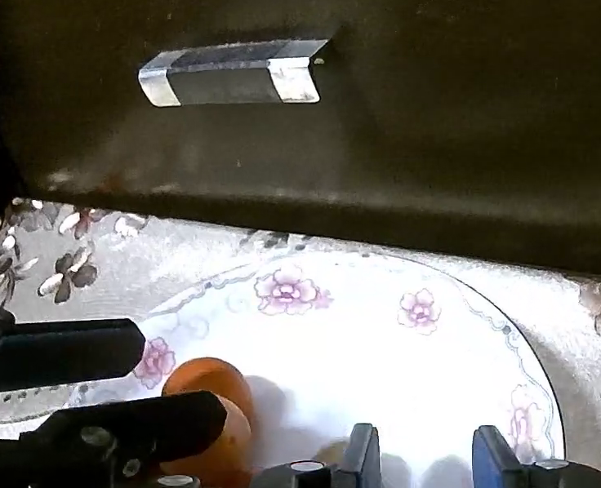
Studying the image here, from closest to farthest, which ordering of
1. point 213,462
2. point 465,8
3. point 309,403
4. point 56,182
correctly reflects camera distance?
point 213,462 < point 465,8 < point 309,403 < point 56,182

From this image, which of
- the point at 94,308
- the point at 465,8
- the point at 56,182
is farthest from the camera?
the point at 56,182

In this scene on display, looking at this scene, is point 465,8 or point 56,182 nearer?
point 465,8

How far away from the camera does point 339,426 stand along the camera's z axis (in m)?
0.206

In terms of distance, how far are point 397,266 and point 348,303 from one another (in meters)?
0.025

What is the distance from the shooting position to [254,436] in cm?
21.3

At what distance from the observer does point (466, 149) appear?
23.1 cm

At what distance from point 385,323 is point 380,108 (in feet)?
0.281

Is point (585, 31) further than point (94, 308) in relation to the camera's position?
No

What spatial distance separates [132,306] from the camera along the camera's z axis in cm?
29.7

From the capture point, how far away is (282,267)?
9.59 inches

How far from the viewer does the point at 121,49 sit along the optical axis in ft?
0.919

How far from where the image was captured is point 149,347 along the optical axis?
0.238m

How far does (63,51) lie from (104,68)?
3.1 centimetres

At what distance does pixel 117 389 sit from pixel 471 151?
16.9cm

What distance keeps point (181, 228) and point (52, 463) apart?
229mm

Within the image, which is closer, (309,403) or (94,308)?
(309,403)

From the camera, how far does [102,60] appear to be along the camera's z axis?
0.955 ft

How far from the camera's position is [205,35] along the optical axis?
0.830 feet

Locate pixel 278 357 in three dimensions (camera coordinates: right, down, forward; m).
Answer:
(-0.009, 0.044, 0.235)

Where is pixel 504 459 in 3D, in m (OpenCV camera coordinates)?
(0.037, 0.040, 0.104)

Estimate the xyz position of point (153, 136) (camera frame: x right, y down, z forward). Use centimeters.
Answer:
(-7.9, -5.7, 31.2)

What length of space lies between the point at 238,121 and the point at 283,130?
2.4 cm
